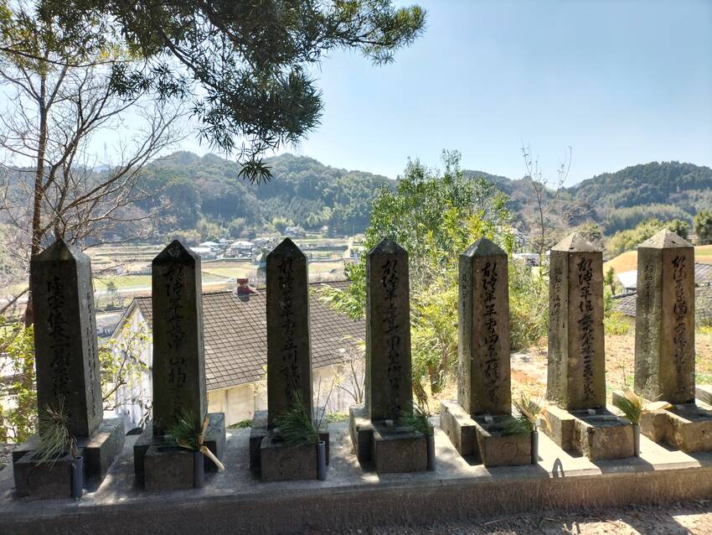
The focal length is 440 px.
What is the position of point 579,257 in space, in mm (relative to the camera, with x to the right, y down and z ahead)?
(1863, -87, 3660)

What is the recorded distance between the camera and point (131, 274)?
7398 millimetres

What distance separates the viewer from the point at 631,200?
5619 centimetres

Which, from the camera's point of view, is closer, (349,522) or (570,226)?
(349,522)

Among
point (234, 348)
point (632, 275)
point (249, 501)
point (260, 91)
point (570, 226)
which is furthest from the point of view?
point (632, 275)

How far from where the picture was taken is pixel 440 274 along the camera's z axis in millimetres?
8742

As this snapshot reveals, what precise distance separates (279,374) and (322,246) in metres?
24.4

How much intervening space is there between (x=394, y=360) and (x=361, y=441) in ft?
2.25

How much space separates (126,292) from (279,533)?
23448mm

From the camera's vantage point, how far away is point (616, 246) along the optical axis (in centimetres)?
4159

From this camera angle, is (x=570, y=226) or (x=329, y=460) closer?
(x=329, y=460)

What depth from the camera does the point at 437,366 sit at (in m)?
8.15

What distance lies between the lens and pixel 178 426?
125 inches

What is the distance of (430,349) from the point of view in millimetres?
7879

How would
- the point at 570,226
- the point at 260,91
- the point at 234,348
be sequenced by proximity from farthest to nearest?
the point at 570,226 > the point at 234,348 > the point at 260,91

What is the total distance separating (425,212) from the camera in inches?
419

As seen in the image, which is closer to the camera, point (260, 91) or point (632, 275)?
point (260, 91)

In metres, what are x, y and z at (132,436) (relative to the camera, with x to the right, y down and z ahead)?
(-2.05, 1.55, 4.02)

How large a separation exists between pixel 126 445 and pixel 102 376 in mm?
2962

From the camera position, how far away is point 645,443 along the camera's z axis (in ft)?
12.1

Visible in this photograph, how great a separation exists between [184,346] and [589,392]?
336cm

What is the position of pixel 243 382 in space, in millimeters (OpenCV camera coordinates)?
(-2838, 2902, 11047)

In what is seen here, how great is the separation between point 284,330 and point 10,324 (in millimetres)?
4517
